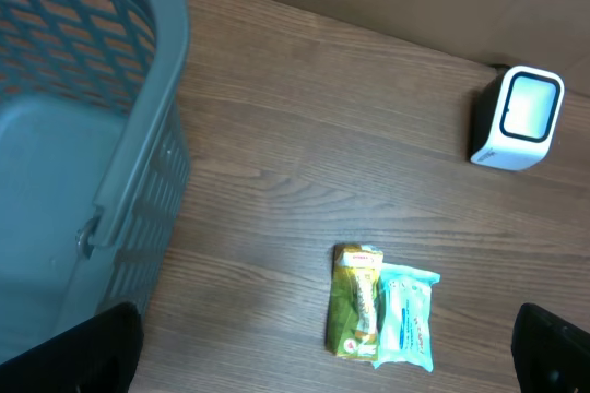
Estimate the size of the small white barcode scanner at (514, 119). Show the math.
Physical size ≈ 13.9 cm
Edges: (502, 168), (527, 67)
Size in pixels = √((527 − 502)² + (168 − 67)²) = 104 px
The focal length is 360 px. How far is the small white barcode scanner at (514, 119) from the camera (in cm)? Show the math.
Distance from the camera = focal length × physical size / size in pixels = 360 × 13.9 / 104 = 48.1 cm
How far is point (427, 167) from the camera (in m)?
0.51
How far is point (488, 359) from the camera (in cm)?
47.6
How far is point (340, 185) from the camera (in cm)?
48.5
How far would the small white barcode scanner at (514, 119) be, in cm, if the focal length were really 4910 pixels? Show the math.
Distance from the camera = focal length × physical size / size in pixels = 4910 × 13.9 / 104 = 656.2 cm
